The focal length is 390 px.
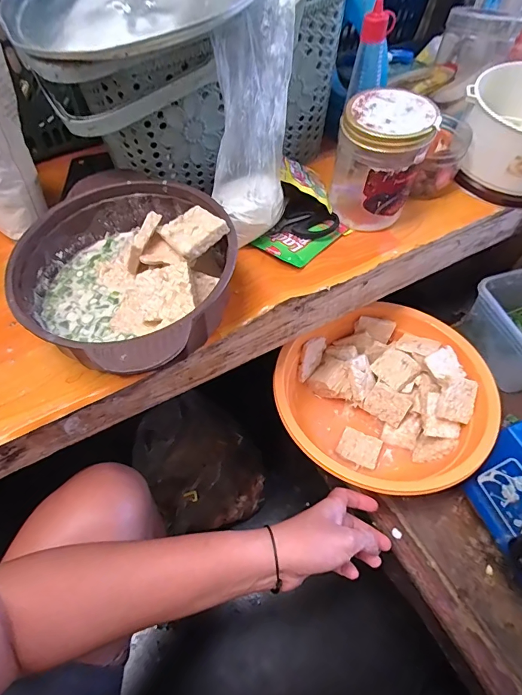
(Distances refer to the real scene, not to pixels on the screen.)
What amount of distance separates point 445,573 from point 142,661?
636 millimetres

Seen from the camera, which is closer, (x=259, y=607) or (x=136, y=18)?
(x=136, y=18)

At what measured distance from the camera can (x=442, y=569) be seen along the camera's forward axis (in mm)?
478

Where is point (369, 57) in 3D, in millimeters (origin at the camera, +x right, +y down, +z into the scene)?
(112, -304, 436)

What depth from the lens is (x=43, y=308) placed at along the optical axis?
0.381 metres

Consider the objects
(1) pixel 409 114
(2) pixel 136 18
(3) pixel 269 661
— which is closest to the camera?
(2) pixel 136 18

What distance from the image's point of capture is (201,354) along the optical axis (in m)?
0.408

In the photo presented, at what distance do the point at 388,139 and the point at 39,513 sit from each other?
510 mm

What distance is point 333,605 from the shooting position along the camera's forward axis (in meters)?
0.762

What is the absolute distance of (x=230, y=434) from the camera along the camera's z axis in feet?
2.722

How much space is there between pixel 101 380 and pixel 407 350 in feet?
1.338

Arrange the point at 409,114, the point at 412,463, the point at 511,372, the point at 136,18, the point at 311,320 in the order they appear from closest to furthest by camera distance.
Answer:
the point at 136,18
the point at 409,114
the point at 311,320
the point at 412,463
the point at 511,372

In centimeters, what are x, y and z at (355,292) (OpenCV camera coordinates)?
(11.1, -6.4, 47.8)

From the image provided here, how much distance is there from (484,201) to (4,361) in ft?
1.905

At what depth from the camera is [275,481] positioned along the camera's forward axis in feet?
2.891

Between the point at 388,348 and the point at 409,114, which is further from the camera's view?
the point at 388,348

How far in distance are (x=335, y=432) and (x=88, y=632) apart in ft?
1.275

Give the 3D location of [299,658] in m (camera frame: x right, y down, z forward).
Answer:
(0.075, 0.612, 0.740)

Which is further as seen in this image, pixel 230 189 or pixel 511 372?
pixel 511 372

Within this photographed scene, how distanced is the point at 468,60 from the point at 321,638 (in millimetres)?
1023

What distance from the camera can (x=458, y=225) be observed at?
19.04 inches

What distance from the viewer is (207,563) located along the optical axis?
0.317 metres

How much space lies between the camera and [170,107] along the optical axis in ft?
1.278
